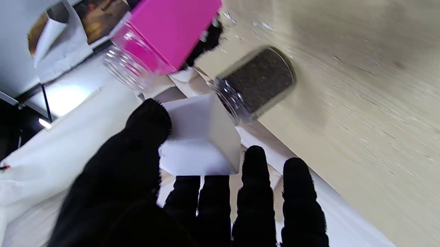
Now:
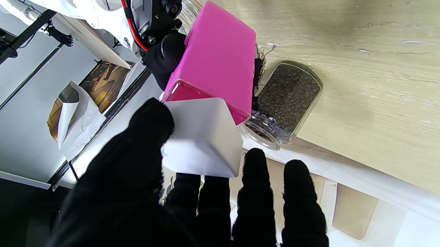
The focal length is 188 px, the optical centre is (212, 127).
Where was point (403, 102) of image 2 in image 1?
[351, 117]
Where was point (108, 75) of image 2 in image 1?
[107, 7]
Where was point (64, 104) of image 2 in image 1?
[50, 20]
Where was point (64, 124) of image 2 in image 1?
[45, 42]
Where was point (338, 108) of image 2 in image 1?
[303, 108]
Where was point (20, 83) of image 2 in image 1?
out of view
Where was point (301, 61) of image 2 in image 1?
[285, 52]
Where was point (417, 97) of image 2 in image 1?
[363, 116]
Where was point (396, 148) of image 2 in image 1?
[336, 158]
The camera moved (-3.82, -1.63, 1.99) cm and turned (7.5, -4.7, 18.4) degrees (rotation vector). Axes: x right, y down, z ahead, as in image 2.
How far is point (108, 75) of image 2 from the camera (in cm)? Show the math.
Match in image 1: (107, 7)
Lens distortion: small
With the camera's turn undone = (107, 7) rotated by (-7.5, 4.7, -18.4) degrees = (106, 75)
Shift in x = 106 - 108 = -2 px, too small to triangulate
Depth ≈ 220.7 cm
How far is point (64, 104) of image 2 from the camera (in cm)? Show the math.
Match in image 1: (50, 20)
Lens distortion: small
With the camera's turn undone = (50, 20) rotated by (-7.5, 4.7, -18.4) degrees = (63, 103)
Shift in x = 63 - 64 = -1 px, too small to triangulate
Depth ≈ 178.9 cm
